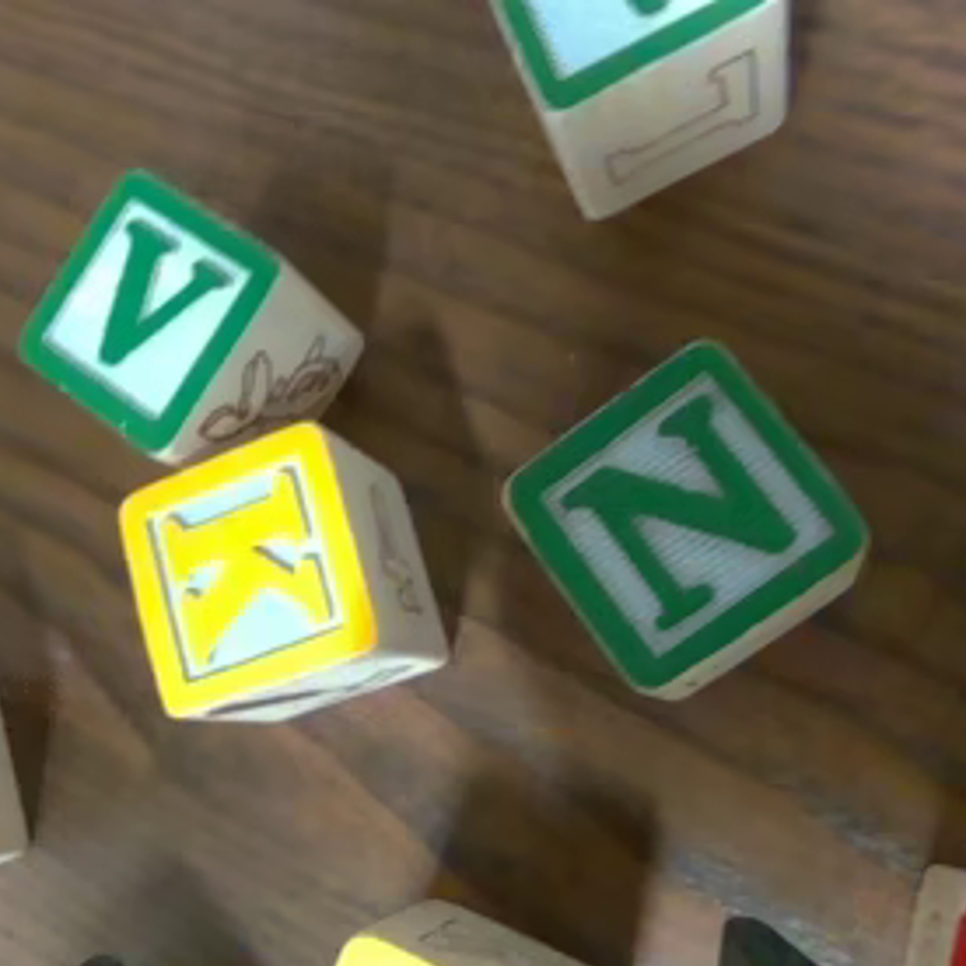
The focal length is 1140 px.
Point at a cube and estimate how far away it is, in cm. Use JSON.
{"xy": [183, 334], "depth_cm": 14.6}
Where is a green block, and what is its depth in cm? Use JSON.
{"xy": [691, 523], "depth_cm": 12.3}
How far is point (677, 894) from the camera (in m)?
0.149
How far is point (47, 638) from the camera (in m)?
0.184
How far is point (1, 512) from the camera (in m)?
0.190
